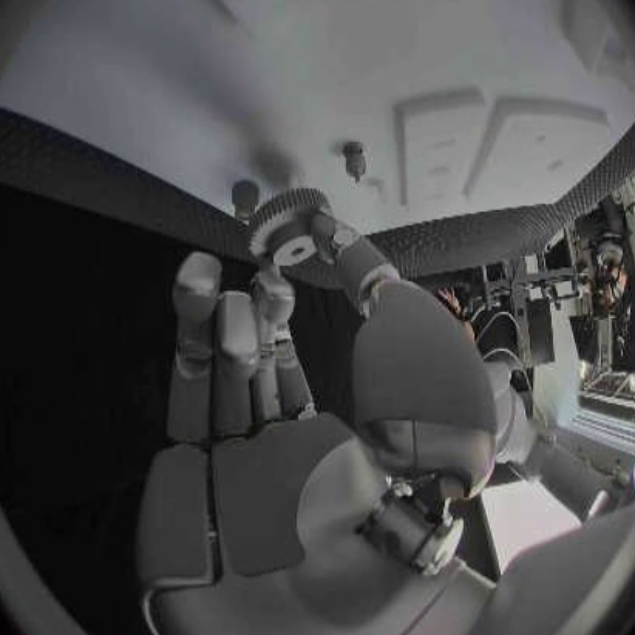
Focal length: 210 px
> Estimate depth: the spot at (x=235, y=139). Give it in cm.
The depth is 10.1 cm.
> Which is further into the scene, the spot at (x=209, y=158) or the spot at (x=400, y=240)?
The spot at (x=400, y=240) is more distant.
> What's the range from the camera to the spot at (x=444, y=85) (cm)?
Estimated at 6.7 cm.
